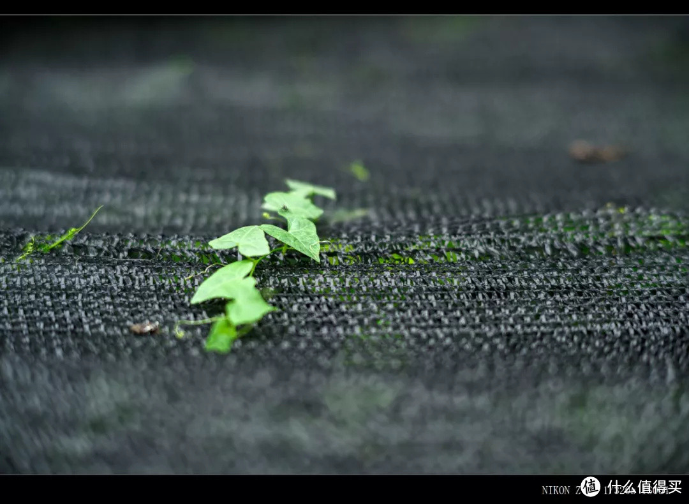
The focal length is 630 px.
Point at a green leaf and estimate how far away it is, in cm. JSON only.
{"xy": [222, 281], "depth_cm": 25.7}
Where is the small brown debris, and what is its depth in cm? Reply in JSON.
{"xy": [595, 152], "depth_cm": 44.7}
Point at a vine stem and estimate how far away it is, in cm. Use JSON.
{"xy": [72, 231], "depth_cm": 29.6}
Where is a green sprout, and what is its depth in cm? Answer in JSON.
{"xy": [256, 252], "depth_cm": 26.3}
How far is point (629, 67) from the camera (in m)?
0.58
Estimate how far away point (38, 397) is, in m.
0.24
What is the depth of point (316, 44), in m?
0.62
